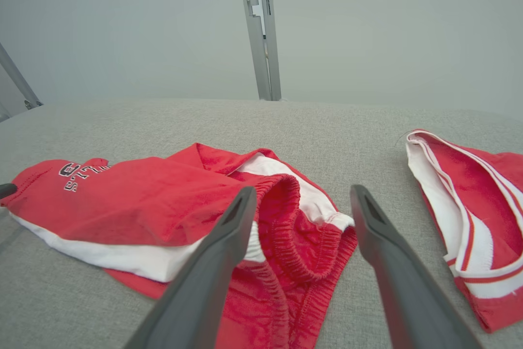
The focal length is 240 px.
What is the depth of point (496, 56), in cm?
57.1
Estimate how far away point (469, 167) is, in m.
0.23
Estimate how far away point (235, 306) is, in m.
0.16
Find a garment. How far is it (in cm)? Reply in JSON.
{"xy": [125, 214], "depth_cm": 17.7}
